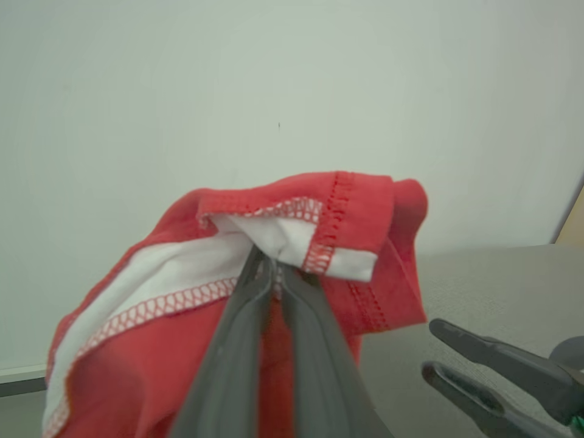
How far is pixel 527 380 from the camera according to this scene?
16.4cm

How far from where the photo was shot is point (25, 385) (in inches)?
21.05

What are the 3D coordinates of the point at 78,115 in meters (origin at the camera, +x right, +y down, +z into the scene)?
(-0.335, -0.163, 0.438)

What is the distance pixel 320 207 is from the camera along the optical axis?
0.094 meters

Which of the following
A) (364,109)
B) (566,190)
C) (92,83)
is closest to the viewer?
(92,83)

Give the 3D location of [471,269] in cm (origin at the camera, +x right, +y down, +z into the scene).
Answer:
(41.0, 11.7, 68.3)

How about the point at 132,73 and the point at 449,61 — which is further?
the point at 449,61

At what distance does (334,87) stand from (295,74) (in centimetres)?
8.9

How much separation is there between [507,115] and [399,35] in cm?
46.2

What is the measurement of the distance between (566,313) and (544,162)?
2.285 ft

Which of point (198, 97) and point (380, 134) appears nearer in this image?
point (198, 97)

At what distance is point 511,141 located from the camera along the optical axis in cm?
90.9

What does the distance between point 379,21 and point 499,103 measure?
462 millimetres

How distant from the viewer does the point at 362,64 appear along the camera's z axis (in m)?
0.616

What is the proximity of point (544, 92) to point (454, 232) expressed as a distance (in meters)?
0.485

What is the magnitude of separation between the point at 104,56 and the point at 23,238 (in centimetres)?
33.2

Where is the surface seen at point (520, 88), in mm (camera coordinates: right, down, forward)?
(637, -364, 839)

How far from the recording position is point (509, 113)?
2.826 ft

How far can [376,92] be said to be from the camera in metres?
0.653

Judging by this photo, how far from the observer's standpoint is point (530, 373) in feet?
0.534

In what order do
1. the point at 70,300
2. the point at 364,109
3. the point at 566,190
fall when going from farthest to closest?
the point at 566,190
the point at 364,109
the point at 70,300

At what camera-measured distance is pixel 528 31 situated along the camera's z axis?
0.772m

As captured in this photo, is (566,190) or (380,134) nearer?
(380,134)
